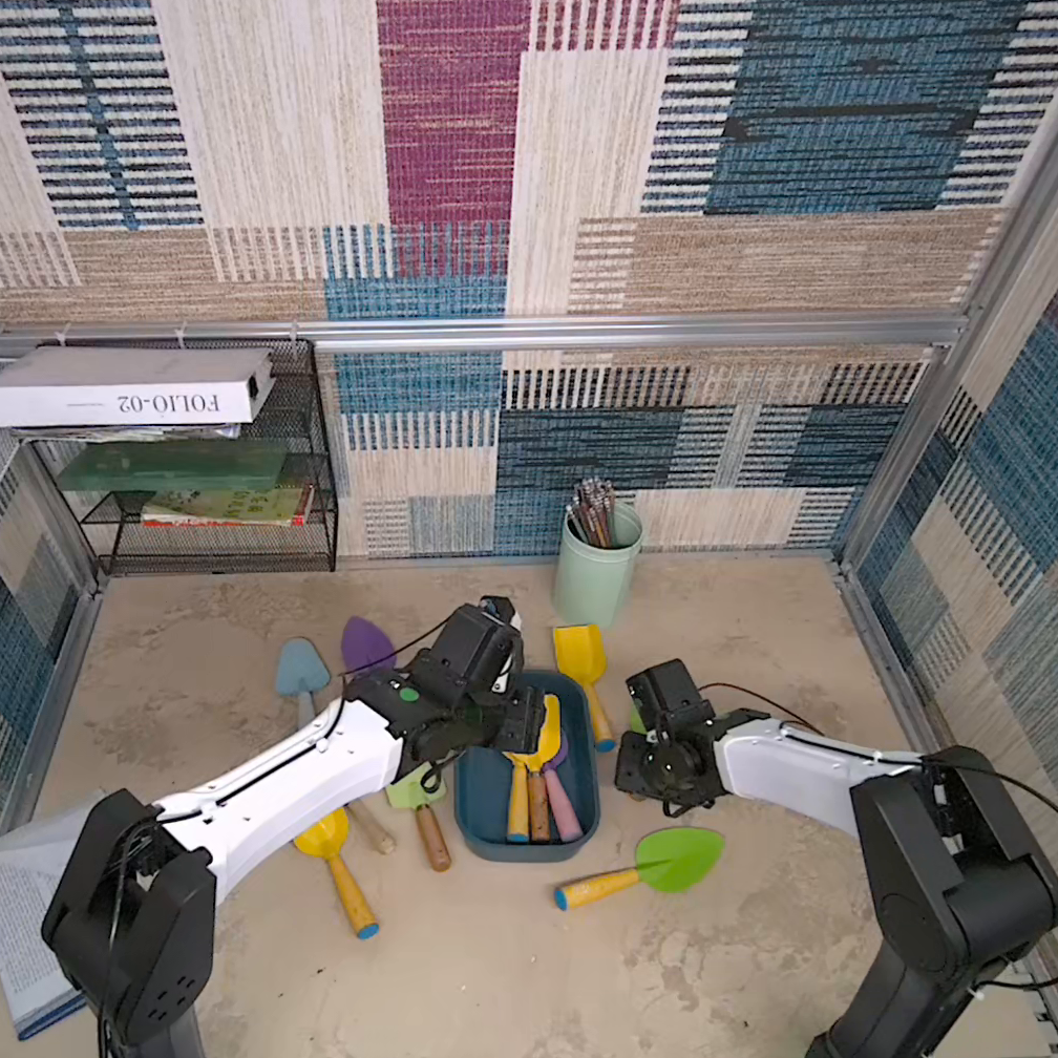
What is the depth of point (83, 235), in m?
0.868
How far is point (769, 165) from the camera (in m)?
0.831
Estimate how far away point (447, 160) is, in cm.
81.7
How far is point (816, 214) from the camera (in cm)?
87.0
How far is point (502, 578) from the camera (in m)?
1.214
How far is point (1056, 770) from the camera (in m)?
0.867
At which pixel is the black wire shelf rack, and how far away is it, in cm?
(258, 498), 104.3 cm
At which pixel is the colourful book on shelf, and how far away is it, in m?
(263, 506), 1.025 m
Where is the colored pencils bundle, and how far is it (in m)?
(592, 506), 1.054 m
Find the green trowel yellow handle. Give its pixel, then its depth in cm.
(671, 861), 92.4 cm
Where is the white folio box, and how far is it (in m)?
(117, 394), 0.802 m
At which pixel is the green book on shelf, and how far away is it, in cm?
(96, 468), 101.1 cm
